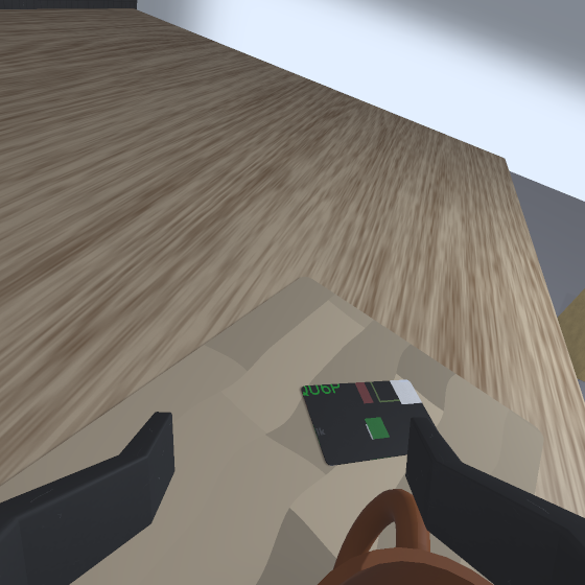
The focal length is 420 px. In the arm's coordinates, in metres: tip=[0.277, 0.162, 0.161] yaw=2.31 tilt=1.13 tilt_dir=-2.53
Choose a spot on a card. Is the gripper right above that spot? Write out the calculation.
Card: at (363, 419)
Spot straight below the gripper: (220, 576)
Gap right in the image ≈ 0.076 m
Gap up in the image ≈ 0.094 m
Image right, in the arm's axes = (cos(yaw), sin(yaw)) = (cos(2.31), sin(2.31)) = (-0.674, 0.739)
Image up, in the arm's axes = (-sin(yaw), cos(yaw)) = (-0.739, -0.674)
Move = gap right × image right + gap up × image up = 0.076 × (-0.674, 0.739) + 0.094 × (-0.739, -0.674) = (-0.121, -0.007) m
New position = tip + move = (0.277, 0.162) + (-0.121, -0.007) = (0.156, 0.155) m
Length of the move = √((-0.121)² + (-0.007)²) = 0.121 m
Lined up (within 0.02 m)? 0.121 ≥ 0.02, so no
